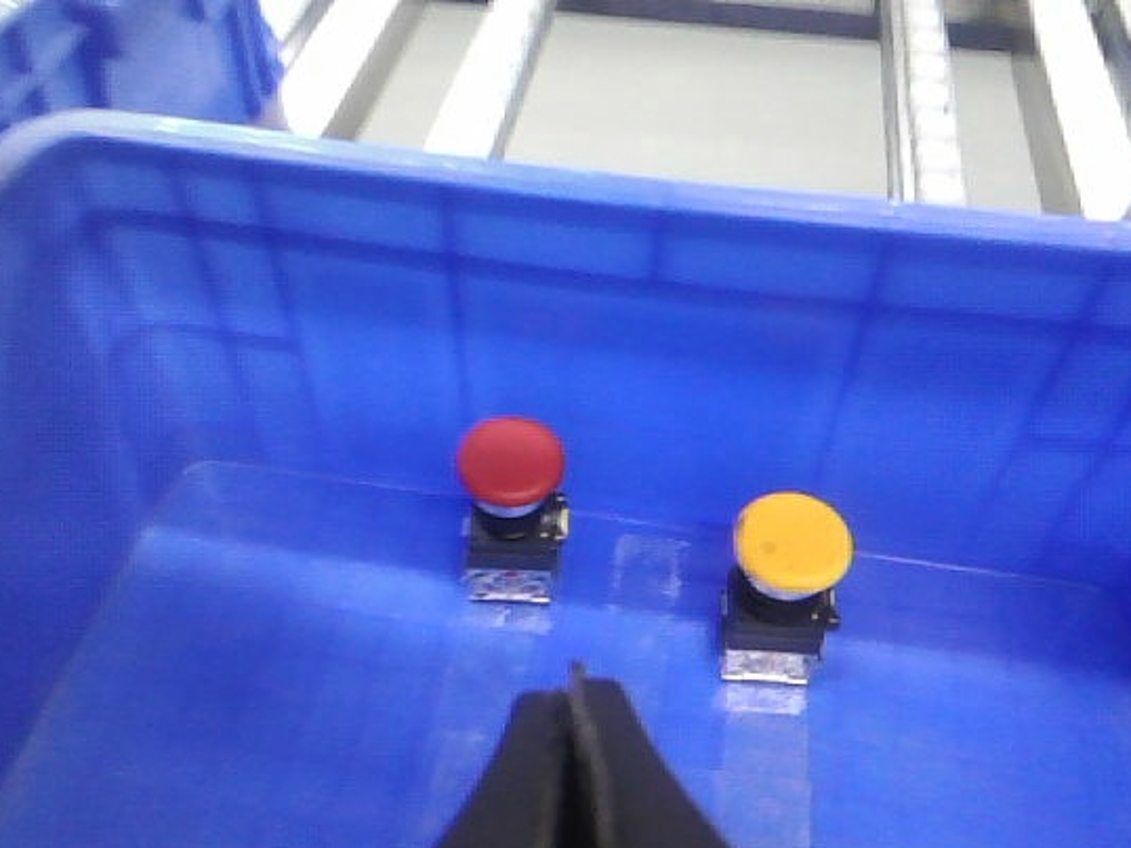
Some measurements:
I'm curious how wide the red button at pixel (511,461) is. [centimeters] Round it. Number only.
4
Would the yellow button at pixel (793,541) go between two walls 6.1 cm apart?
yep
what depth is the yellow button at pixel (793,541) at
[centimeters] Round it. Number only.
34
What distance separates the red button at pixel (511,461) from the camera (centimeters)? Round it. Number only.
36
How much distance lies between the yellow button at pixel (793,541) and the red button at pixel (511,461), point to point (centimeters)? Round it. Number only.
10
